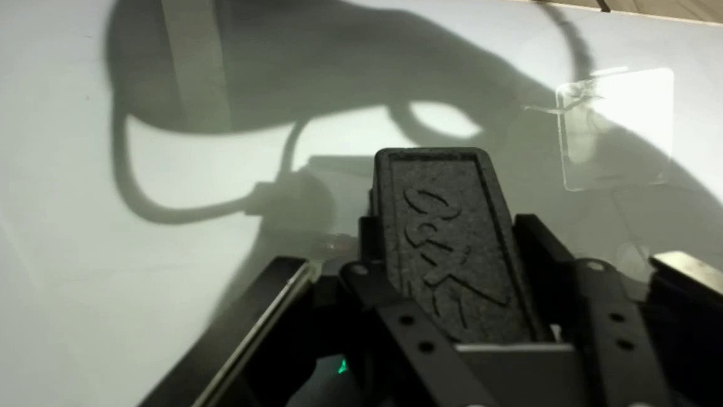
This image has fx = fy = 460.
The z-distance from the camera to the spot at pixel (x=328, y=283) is 126 mm.
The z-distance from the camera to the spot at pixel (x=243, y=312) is 104 mm.
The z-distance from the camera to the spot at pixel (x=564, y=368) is 90 mm.
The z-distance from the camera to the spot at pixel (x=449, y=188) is 169 mm.
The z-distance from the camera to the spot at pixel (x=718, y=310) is 106 mm.
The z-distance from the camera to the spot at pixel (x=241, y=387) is 85 mm.
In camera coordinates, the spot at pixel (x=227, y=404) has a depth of 81 mm.
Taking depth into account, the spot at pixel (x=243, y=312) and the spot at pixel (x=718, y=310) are 109 mm apart.
